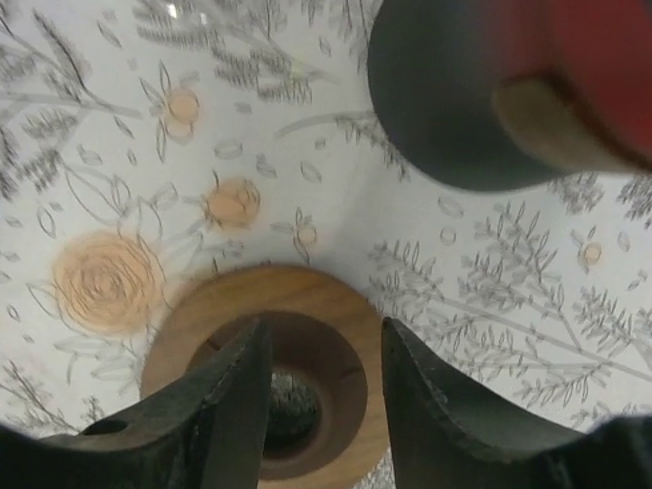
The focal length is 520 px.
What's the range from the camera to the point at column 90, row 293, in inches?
around 7.7 inches
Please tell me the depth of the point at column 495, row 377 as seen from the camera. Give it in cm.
around 21.8 centimetres
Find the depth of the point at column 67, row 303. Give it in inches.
around 7.7 inches
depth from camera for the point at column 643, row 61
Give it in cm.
around 7.6 centimetres
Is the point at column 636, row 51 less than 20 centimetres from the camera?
yep
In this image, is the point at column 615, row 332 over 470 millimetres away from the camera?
nope
